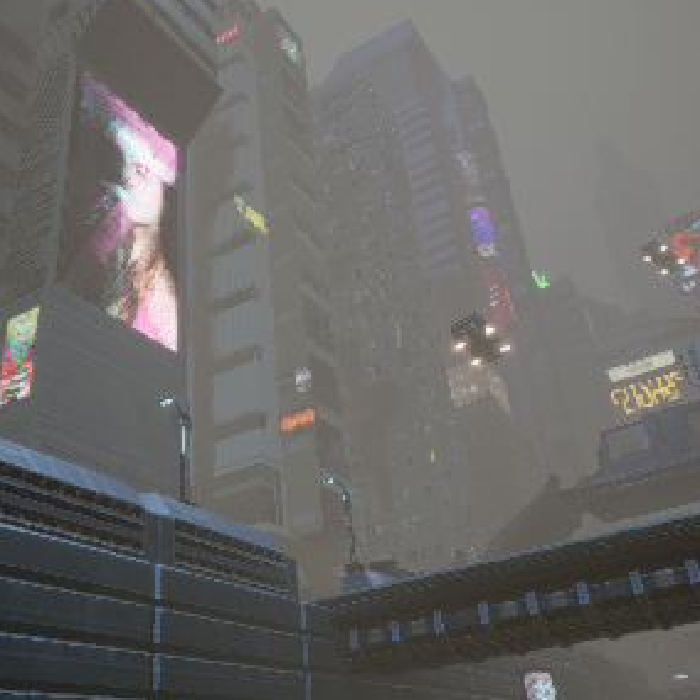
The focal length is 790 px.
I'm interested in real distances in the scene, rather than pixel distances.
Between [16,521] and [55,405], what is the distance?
1729 cm

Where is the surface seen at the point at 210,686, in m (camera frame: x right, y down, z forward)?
(-3.23, 7.64, 18.06)

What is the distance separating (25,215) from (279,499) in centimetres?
3177

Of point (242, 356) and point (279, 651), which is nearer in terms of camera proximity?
point (279, 651)

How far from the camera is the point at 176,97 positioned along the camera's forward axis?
46.1m

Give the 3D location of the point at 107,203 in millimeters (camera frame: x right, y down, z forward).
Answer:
(-17668, -10638, 55770)

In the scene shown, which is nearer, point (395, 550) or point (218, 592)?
point (218, 592)

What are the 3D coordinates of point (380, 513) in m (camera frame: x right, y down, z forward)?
(2.82, 16.40, 80.26)

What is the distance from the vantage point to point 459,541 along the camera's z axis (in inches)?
3066

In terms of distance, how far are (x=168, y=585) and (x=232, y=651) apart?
2.63 m

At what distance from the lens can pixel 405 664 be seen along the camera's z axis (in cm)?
2289

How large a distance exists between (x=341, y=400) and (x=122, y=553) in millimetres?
52035

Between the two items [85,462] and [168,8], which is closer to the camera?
[85,462]

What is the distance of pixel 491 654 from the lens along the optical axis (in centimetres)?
2261

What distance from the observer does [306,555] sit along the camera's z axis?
61110mm

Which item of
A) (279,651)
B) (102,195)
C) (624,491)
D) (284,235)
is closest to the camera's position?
(279,651)

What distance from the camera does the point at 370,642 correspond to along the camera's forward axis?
898 inches

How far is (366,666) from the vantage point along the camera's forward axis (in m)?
23.0

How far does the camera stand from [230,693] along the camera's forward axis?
61.0 ft

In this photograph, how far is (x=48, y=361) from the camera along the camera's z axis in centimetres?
3206

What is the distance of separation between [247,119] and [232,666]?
222 ft

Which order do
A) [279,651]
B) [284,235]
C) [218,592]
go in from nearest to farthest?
[218,592]
[279,651]
[284,235]

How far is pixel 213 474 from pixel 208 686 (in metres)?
44.6
